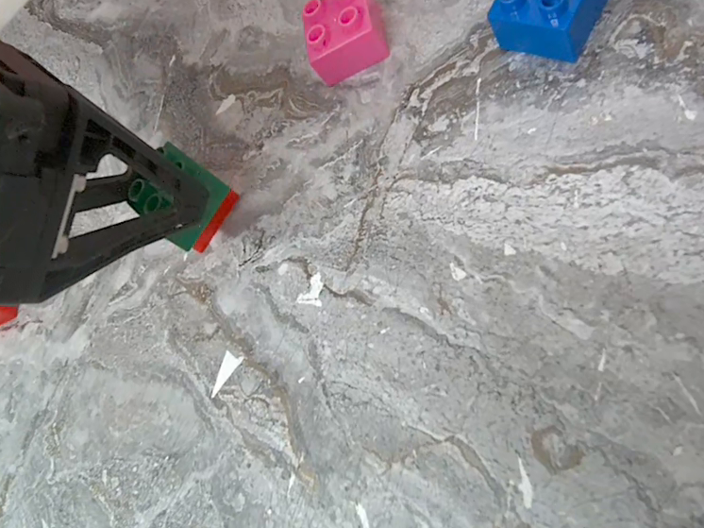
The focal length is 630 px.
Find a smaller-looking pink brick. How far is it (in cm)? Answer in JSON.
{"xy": [344, 30], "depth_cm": 27.9}
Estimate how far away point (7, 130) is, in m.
0.18
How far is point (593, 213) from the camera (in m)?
0.21
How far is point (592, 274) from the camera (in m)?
0.21
